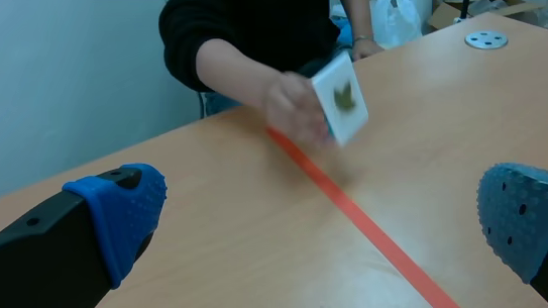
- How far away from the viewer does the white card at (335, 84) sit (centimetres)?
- Its depth is about 44.9 centimetres.
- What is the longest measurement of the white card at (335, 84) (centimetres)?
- About 9.0 centimetres.
